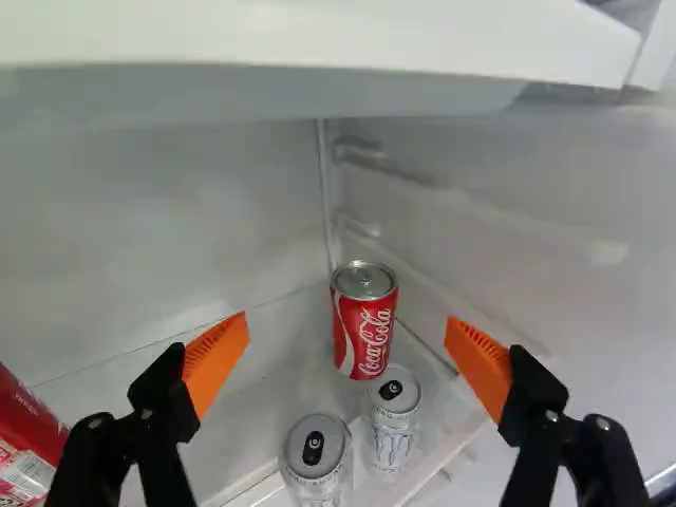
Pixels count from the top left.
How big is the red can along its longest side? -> approx. 11.1 cm
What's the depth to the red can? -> approx. 19.7 cm
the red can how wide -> approx. 5.1 cm
